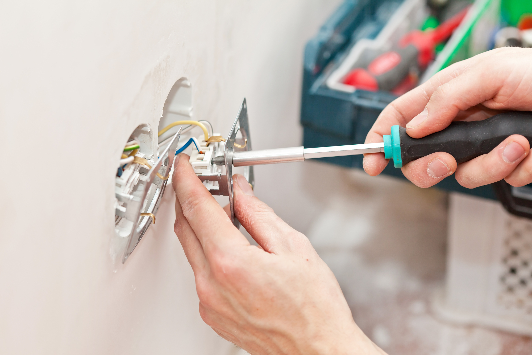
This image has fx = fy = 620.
Query: Which is closer: the tool in toolbox at 402,57, the metal faceplate at 151,194?
Result: The metal faceplate
Query: Which is closer: the point at 337,253, the yellow wire at 186,123?
Result: The yellow wire at 186,123
Query: Which is closer: the metal screwdriver shaft at 299,154, the point at 17,162?
Result: The point at 17,162
Query: Which is closer: the metal mounting bracket at 229,150, the point at 44,33?
Result: The point at 44,33
Query: Depth of the point at 440,240 from the viewer?
Result: Roughly 0.793 m
Query: Tell me the distance between the tool in toolbox at 402,57 and the metal mounting bracket at 229,150.
Result: Roughly 0.292 m
